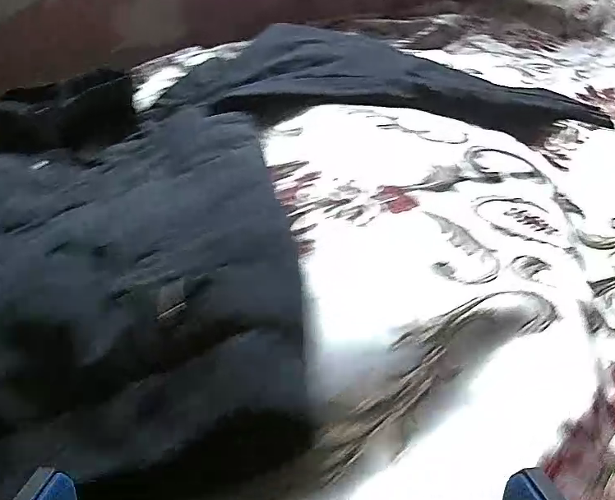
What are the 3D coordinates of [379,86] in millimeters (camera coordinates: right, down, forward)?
(69, -158, 466)

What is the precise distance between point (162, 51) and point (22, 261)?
4.188ft

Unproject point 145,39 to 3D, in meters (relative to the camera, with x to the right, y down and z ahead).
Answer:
(-0.446, -0.617, 1.310)

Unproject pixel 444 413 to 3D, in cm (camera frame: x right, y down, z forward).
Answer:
(5.5, 6.3, 18.7)

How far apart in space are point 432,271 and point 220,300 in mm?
107

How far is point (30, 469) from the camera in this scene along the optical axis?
0.568 ft

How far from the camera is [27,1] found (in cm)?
122.6

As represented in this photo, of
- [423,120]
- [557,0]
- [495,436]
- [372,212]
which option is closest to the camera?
[495,436]

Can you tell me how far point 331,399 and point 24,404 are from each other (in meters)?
0.13

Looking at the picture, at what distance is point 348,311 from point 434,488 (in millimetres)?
89

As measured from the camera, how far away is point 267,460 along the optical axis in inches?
6.97

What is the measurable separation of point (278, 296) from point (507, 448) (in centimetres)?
10.7

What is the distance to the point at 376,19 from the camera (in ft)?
3.64

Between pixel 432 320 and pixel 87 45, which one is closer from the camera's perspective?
pixel 432 320

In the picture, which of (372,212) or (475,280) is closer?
(475,280)

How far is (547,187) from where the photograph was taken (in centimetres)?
33.7

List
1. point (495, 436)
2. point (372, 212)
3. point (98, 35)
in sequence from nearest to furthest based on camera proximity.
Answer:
point (495, 436) < point (372, 212) < point (98, 35)

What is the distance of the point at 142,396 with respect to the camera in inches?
7.19

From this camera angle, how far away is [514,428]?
0.17 m

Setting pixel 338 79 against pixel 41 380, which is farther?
pixel 338 79

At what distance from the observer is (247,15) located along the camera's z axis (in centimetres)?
124.2

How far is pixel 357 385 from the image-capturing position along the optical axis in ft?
0.65

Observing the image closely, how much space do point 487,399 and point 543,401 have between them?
23 mm
